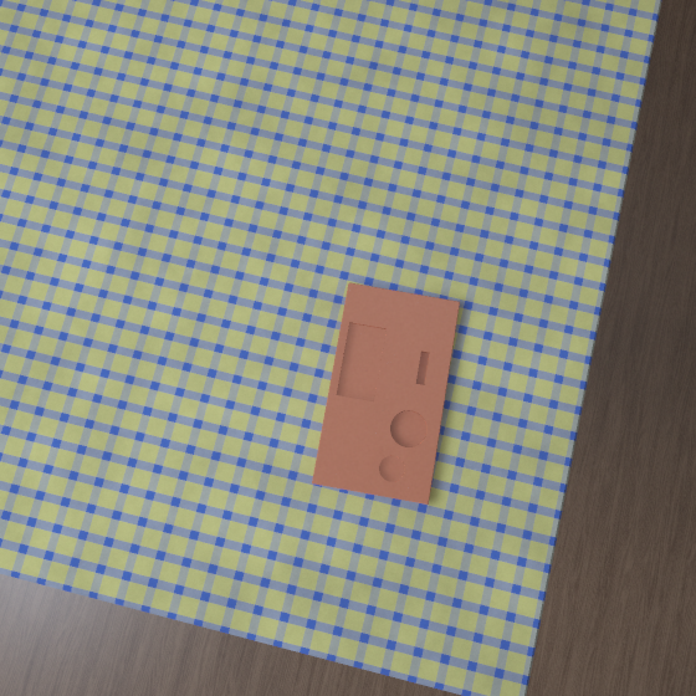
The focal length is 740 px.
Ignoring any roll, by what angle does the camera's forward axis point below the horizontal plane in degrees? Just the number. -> 80
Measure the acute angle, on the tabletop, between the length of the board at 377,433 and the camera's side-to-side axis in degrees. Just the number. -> 80
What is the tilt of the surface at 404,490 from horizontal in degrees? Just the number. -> 0
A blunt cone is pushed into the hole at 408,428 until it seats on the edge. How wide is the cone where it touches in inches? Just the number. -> 1
